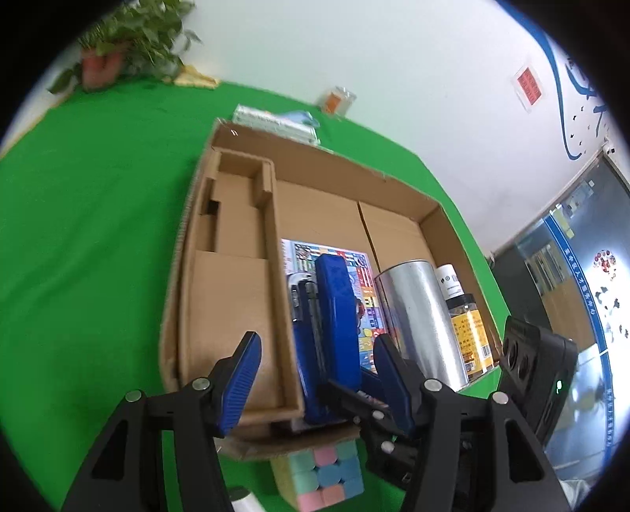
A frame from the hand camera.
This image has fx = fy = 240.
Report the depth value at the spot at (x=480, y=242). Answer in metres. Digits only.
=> 1.783
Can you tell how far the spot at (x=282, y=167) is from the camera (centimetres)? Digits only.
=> 33.1
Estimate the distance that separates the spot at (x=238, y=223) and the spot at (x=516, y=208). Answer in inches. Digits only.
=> 84.4
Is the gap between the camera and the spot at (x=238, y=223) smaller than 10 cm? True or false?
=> False
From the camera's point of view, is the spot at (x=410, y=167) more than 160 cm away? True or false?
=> False
